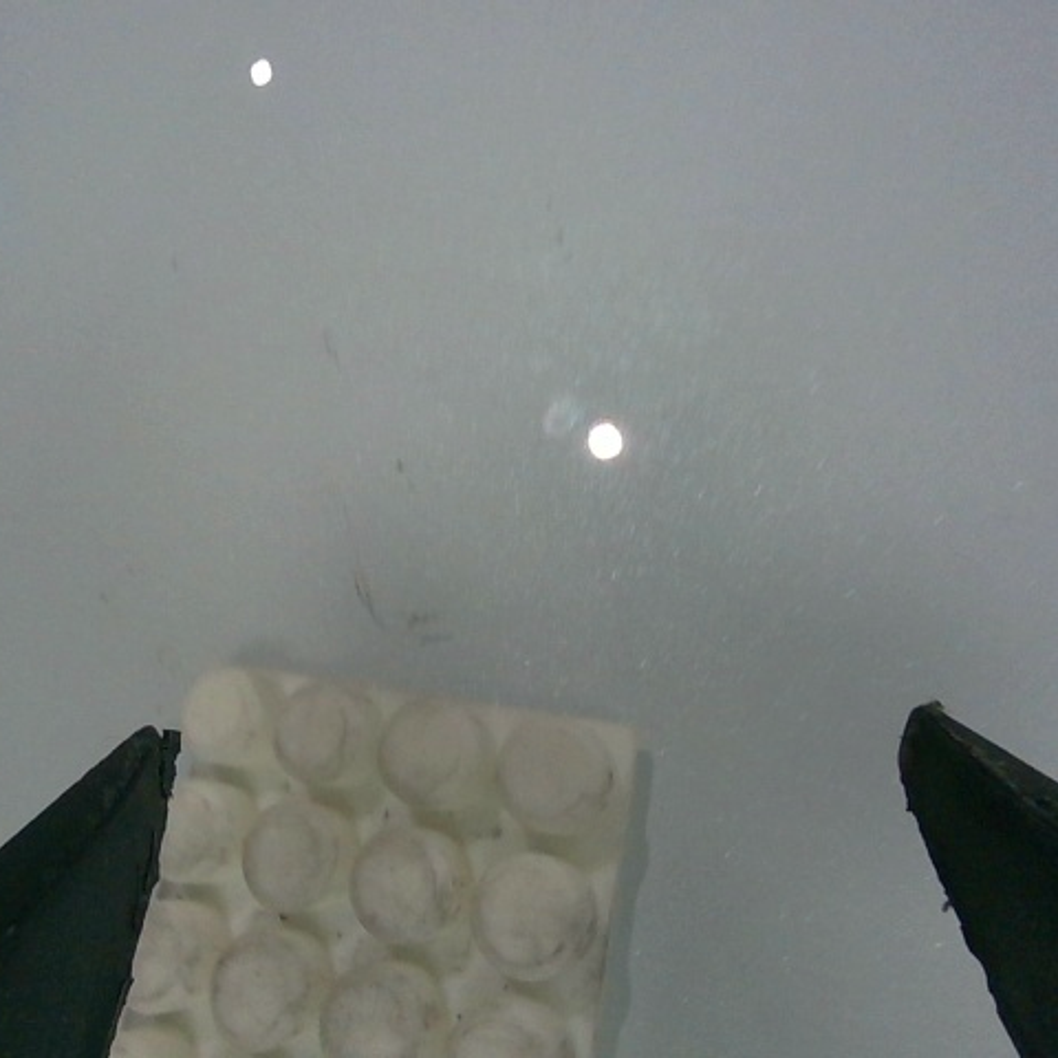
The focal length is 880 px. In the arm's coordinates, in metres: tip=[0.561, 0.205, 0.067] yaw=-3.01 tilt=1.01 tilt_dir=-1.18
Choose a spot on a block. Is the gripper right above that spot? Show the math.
Block: at (389, 882)
Where the gripper would land: (658, 848)
Error right in the picture: about -0.058 m
Error up in the picture: about -0.010 m
Picture right, in the arm's axes = (cos(yaw), sin(yaw)) = (cos(-3.01), sin(-3.01)) = (-0.991, -0.131)
Picture up, in the arm's axes = (-sin(yaw), cos(yaw)) = (0.131, -0.991)
Move = error right * picture right + error up * picture up = -0.058 * (-0.991, -0.131) + (-0.010) * (0.131, -0.991) = (0.056, 0.018) m
Target = tip + move = (0.561, 0.205) + (0.056, 0.018) = (0.617, 0.223) m
Length of the move = sqrt(0.056^2 + 0.018^2) = 0.059 m
Lined up (within 0.02 m)? 0.059 >= 0.02, so no
